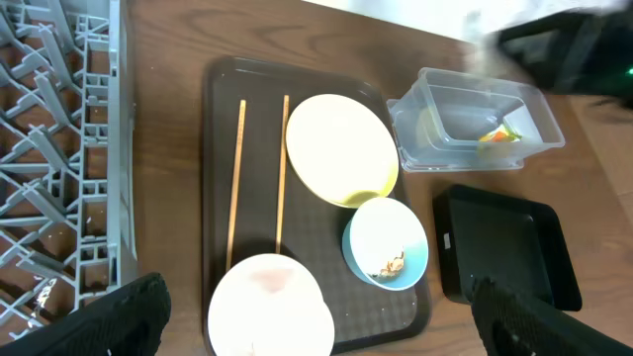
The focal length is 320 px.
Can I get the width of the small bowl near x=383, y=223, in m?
Around 0.116 meters, I'd say.
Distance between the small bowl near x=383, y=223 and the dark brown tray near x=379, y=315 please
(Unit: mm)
Straight line: 123 millimeters.
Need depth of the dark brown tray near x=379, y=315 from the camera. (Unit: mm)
421 millimeters.
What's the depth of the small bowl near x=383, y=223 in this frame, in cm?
The small bowl near x=383, y=223 sits about 46.3 centimeters away.
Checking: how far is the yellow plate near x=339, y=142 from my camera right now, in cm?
49.4 centimeters.
